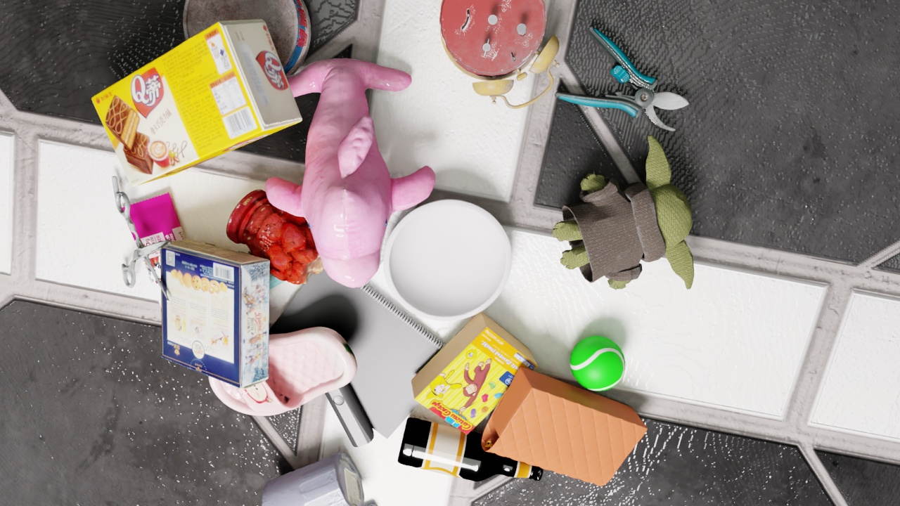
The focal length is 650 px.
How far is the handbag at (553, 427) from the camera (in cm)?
79.2
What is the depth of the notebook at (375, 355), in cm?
81.6
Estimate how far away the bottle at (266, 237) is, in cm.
75.1
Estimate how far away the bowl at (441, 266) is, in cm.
76.4
